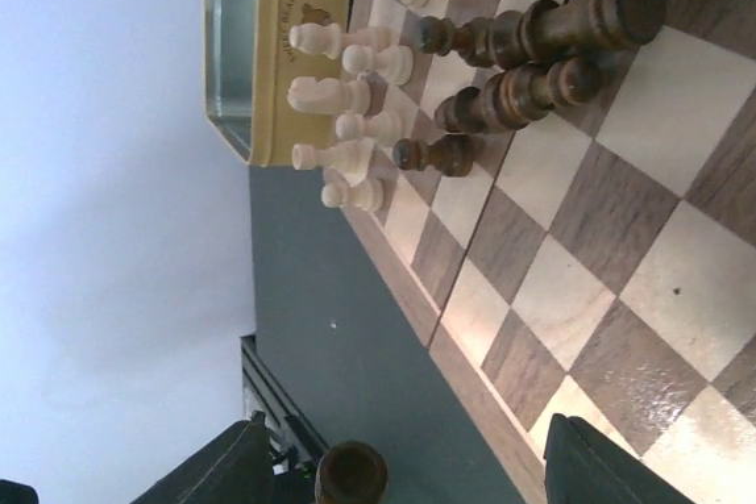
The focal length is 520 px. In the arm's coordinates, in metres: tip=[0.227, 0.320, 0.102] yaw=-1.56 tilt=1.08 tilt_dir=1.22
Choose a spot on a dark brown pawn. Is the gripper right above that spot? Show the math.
Dark brown pawn: at (523, 94)
Going straight down, the gripper lands at: (651, 377)
Error right in the image: about -0.032 m
Error up in the image: about 0.073 m
Image right, in the arm's axes = (cos(yaw), sin(yaw)) = (cos(-1.56), sin(-1.56)) = (0.011, -1.000)
Image up, in the arm's axes = (-sin(yaw), cos(yaw)) = (1.000, 0.011)
Move = error right * image right + error up * image up = -0.032 * (0.011, -1.000) + 0.073 * (1.000, 0.011) = (0.073, 0.033) m
New position = tip + move = (0.227, 0.320) + (0.073, 0.033) = (0.300, 0.353) m
Distance to move = sqrt(0.073^2 + 0.033^2) = 0.080 m
Lined up (within 0.02 m)? 0.080 >= 0.02, so no
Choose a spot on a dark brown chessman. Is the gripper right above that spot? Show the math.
Dark brown chessman: at (619, 13)
Going straight down, the gripper lands at: (651, 377)
Error right in the image: about 0.000 m
Error up in the image: about 0.085 m
Image right, in the arm's axes = (cos(yaw), sin(yaw)) = (cos(-1.56), sin(-1.56)) = (0.011, -1.000)
Image up, in the arm's axes = (-sin(yaw), cos(yaw)) = (1.000, 0.011)
Move = error right * image right + error up * image up = 0.000 * (0.011, -1.000) + 0.085 * (1.000, 0.011) = (0.085, 0.001) m
New position = tip + move = (0.227, 0.320) + (0.085, 0.001) = (0.312, 0.321) m
Distance to move = sqrt(0.085^2 + 0.001^2) = 0.085 m
Lined up (within 0.02 m)? 0.085 >= 0.02, so no
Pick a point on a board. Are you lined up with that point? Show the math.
Board: at (617, 274)
Going straight down, the gripper lands at: (651, 377)
Error right in the image: about -0.012 m
Error up in the image: about 0.025 m
Image right, in the arm's axes = (cos(yaw), sin(yaw)) = (cos(-1.56), sin(-1.56)) = (0.011, -1.000)
Image up, in the arm's axes = (-sin(yaw), cos(yaw)) = (1.000, 0.011)
Move = error right * image right + error up * image up = -0.012 * (0.011, -1.000) + 0.025 * (1.000, 0.011) = (0.025, 0.012) m
New position = tip + move = (0.227, 0.320) + (0.025, 0.012) = (0.252, 0.332) m
Distance to move = sqrt(0.025^2 + 0.012^2) = 0.028 m
Lined up (within 0.02 m)? 0.028 >= 0.02, so no
